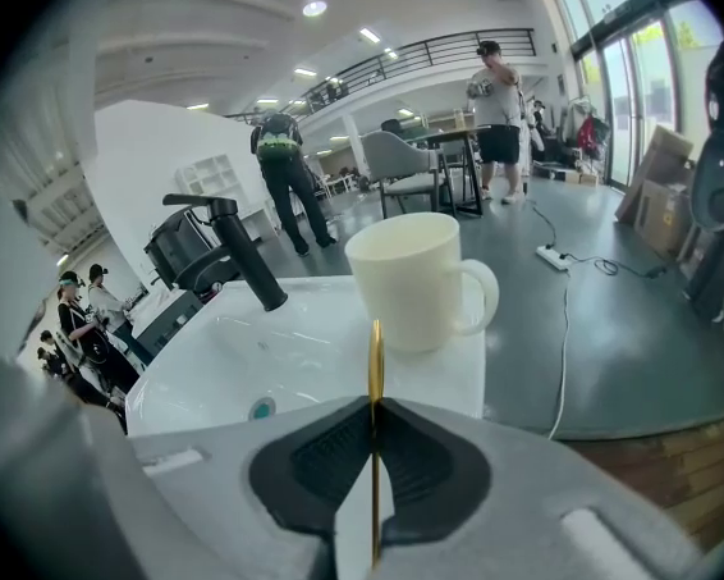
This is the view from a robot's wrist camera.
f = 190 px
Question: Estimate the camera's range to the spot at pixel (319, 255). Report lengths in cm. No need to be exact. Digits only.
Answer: 190

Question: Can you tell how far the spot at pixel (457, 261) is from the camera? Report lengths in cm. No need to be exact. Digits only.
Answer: 11

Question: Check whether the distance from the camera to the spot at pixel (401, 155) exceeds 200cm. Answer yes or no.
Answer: no

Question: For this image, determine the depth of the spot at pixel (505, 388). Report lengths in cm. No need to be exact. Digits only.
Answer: 47

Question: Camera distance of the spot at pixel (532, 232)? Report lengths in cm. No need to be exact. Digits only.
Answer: 109

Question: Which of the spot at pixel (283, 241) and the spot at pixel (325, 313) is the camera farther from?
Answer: spot at pixel (283, 241)

